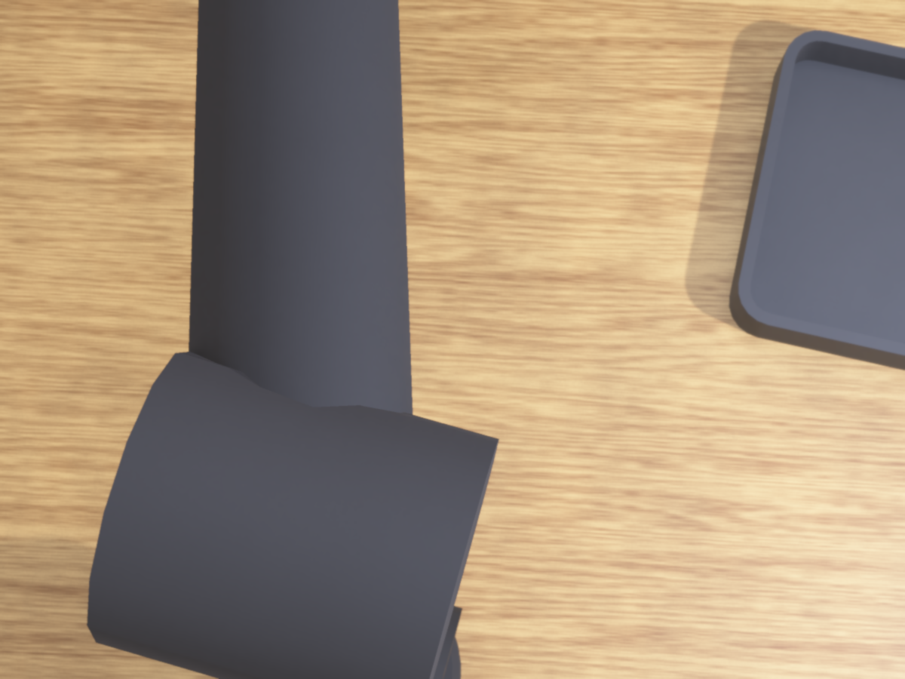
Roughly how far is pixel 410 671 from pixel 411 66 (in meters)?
0.537

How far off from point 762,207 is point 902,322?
0.091 m

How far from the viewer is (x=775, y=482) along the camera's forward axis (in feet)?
2.735

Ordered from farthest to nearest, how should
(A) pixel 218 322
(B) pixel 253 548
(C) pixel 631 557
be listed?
1. (C) pixel 631 557
2. (A) pixel 218 322
3. (B) pixel 253 548

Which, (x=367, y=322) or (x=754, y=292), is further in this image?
(x=754, y=292)

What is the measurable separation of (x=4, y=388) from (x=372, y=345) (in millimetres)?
467

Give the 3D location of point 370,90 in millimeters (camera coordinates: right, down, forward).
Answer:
(-22, -65, 455)

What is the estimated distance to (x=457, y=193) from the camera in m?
0.864

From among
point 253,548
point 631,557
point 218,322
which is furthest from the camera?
point 631,557

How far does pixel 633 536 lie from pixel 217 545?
0.468 m

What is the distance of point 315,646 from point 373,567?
0.075 feet

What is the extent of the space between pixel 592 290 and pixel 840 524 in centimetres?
16.5

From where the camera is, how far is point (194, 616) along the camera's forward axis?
0.389 meters

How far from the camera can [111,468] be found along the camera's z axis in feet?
2.737

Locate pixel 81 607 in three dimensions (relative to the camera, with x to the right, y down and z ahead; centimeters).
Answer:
(-17.6, 12.7, 82.0)

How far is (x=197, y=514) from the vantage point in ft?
1.262

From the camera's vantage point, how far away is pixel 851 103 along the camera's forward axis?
0.871 meters

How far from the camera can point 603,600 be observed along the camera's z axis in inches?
32.35

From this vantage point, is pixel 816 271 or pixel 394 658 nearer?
pixel 394 658

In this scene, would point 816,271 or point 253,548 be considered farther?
point 816,271

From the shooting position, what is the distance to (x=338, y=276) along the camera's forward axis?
0.423 m

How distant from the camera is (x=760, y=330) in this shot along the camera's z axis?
32.82 inches

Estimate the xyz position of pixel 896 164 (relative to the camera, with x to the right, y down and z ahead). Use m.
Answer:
(0.222, -0.088, 0.864)
